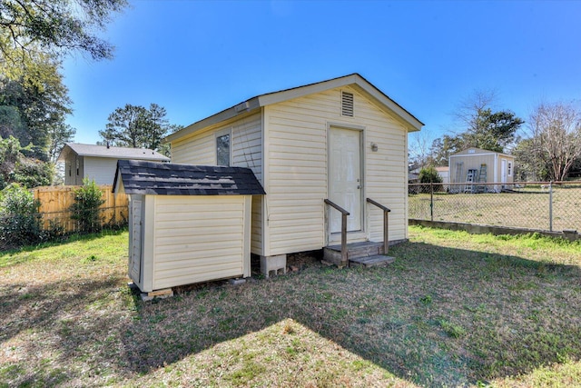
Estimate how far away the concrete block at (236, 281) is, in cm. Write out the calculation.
Opposite edges: (228, 282), (246, 280)
Physical span ≈ 26.1 cm
Span in pixels = √((246 - 228)² + (282 - 280)²) = 18 px
Focal length ≈ 300 px
Depth = focal length × physical span / span in pixels = 300 × 26.1 / 18 = 435.0 cm
